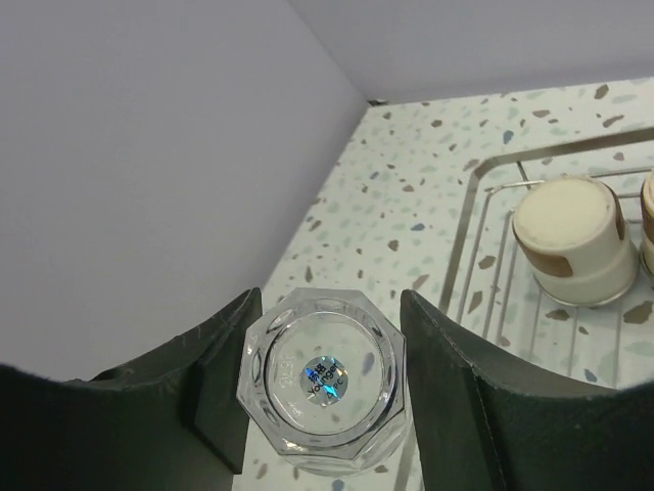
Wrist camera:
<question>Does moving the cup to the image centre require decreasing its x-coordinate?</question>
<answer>yes</answer>
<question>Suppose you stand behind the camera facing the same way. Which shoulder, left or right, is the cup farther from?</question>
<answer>left</answer>
